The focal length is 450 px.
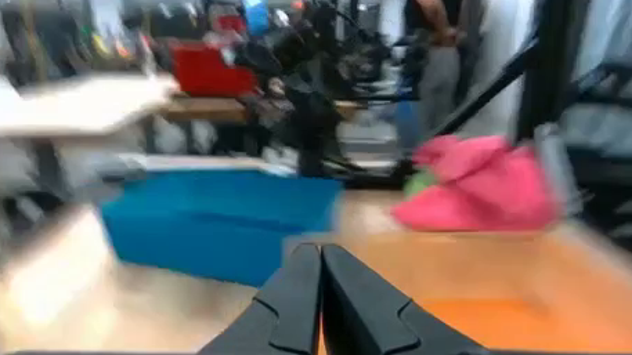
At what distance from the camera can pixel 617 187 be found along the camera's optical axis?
0.77 metres

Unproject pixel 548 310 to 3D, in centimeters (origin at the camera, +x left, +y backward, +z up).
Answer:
(-21.8, -43.5, -12.6)

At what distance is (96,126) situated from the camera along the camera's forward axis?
4.746 ft

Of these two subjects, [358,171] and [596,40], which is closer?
[358,171]

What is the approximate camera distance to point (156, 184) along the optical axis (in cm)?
60.9

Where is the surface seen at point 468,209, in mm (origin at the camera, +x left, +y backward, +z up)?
(-194, -590, -41)

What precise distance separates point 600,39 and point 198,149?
2.96 metres

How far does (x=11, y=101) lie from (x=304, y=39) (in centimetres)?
201.2

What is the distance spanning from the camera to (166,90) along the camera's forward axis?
2325 mm

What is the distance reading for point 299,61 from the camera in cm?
59.9

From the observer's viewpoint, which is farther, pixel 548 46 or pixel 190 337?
pixel 548 46

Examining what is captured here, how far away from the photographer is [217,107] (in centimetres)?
183.3

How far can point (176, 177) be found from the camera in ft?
2.10

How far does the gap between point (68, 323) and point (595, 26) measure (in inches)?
155.06

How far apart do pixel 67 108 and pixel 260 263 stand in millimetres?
1755

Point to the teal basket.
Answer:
(217, 220)

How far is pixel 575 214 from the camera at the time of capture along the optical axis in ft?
2.19

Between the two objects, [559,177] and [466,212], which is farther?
[559,177]
